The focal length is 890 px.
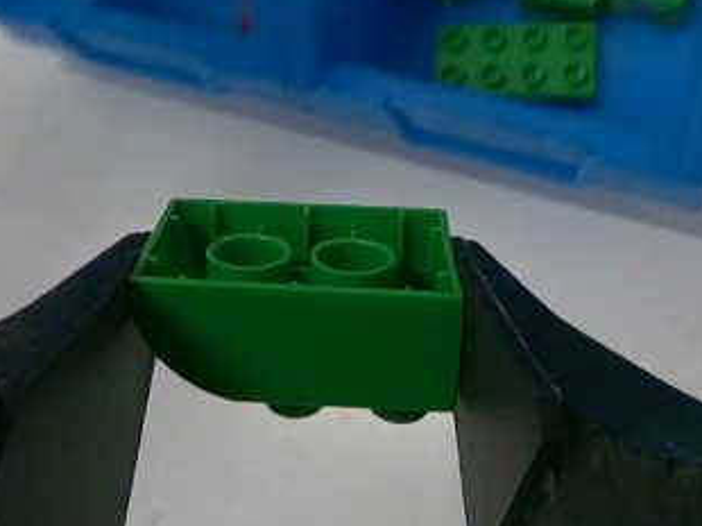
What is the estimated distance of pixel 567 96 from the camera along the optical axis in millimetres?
342

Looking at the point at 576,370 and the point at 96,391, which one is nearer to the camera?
the point at 576,370

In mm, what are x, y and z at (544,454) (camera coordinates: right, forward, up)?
(17, 83, -17)

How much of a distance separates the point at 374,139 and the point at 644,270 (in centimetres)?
11.9

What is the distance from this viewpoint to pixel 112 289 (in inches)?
4.79

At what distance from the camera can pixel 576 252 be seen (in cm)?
34.1

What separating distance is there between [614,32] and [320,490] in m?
0.21

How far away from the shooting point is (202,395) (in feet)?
1.20

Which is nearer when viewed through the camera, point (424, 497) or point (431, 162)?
point (424, 497)

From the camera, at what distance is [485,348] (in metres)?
0.11

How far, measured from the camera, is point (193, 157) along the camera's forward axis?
390 millimetres

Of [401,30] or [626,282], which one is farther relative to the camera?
[401,30]

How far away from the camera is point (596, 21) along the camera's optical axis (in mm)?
354

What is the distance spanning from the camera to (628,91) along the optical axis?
34.5cm

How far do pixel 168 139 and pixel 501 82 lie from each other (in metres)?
0.15

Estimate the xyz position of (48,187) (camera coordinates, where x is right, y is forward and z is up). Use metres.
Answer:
(-0.139, 0.405, 0.035)

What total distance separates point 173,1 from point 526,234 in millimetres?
198
